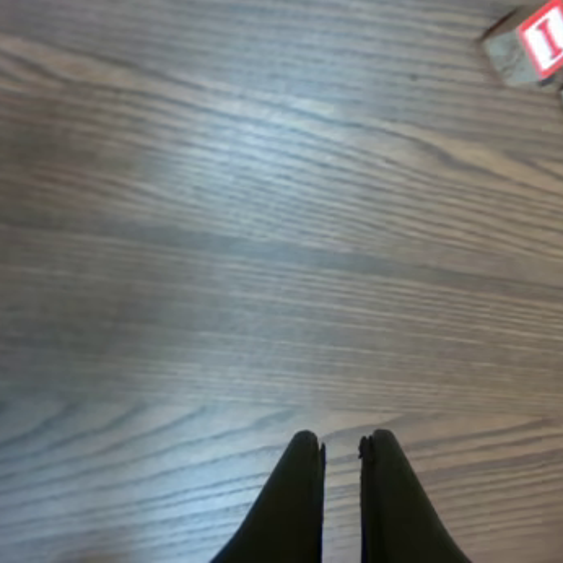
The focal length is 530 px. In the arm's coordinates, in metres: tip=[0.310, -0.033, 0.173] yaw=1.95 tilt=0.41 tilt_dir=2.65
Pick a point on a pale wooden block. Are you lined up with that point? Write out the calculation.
Pale wooden block: at (534, 41)
Spot straight below the gripper: (218, 271)
Error right in the picture ~ 0.155 m
Error up in the picture ~ 0.114 m
Picture right, in the arm's axes = (cos(yaw), sin(yaw)) = (cos(1.95), sin(1.95)) = (-0.370, 0.929)
Picture up, in the arm's axes = (-sin(yaw), cos(yaw)) = (-0.929, -0.370)
Move = error right * picture right + error up * picture up = 0.155 * (-0.370, 0.929) + 0.114 * (-0.929, -0.370) = (-0.163, 0.102) m
New position = tip + move = (0.310, -0.033) + (-0.163, 0.102) = (0.147, 0.069) m
Length of the move = sqrt((-0.163)**2 + 0.102**2) = 0.192 m
Lined up (within 0.02 m)? 0.192 >= 0.02, so no
